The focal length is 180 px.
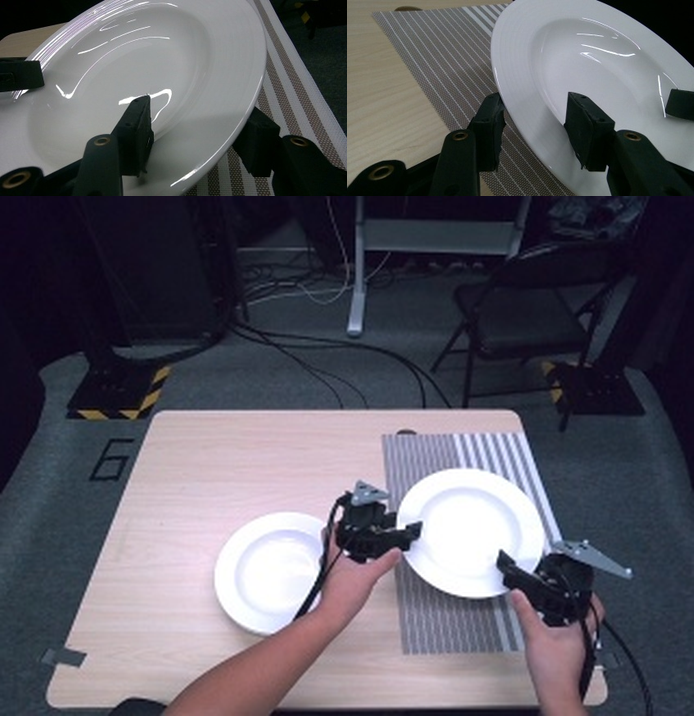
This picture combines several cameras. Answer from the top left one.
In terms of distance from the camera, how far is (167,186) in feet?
0.21

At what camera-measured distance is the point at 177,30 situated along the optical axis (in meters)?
0.15

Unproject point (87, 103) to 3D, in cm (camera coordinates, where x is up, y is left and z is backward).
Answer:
(-0.5, 7.8, -16.2)

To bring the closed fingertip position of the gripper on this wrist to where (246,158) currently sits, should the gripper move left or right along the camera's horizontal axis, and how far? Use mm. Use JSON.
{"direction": "right", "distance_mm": 22}

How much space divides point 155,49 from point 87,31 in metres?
0.08

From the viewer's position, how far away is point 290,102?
21.5cm

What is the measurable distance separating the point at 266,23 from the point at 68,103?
33.4cm

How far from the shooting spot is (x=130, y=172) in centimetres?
7.1

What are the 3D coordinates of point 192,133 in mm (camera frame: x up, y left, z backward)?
(-15, -8, -75)

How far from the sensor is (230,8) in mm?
109

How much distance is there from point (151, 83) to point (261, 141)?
3.75 inches

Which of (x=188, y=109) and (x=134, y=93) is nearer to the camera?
(x=188, y=109)

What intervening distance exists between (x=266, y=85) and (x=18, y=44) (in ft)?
2.21

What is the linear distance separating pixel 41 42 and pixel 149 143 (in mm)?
580

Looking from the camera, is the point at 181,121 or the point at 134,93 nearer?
the point at 181,121

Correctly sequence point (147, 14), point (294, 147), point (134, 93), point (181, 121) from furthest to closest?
point (147, 14) → point (134, 93) → point (181, 121) → point (294, 147)

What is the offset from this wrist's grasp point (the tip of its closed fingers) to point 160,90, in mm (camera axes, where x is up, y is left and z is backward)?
(12, 19, -20)

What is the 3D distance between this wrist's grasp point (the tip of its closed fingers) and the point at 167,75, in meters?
0.04

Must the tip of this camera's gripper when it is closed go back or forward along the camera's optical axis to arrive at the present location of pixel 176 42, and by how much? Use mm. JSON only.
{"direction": "forward", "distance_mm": 40}

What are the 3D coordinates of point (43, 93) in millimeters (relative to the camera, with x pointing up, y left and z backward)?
(4, 118, -161)

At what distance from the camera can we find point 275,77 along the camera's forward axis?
242 millimetres

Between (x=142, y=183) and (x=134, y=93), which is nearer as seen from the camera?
(x=142, y=183)

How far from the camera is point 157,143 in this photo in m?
0.08

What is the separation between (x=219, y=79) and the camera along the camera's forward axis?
0.08 metres

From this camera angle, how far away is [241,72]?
8.1 centimetres

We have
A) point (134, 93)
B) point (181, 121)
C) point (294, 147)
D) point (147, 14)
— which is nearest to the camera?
point (294, 147)
